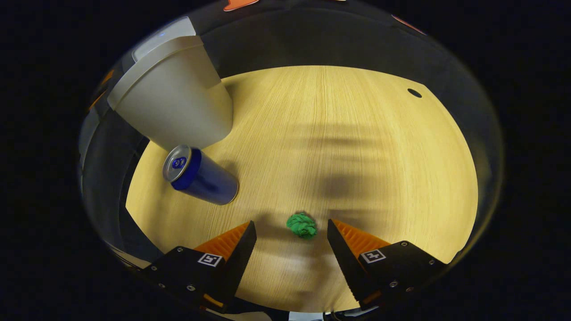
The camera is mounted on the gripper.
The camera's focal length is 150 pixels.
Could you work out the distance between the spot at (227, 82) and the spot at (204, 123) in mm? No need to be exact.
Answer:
393
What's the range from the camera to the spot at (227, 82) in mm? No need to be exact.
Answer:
472
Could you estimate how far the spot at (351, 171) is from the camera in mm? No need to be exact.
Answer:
195
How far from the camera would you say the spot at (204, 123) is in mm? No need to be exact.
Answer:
236
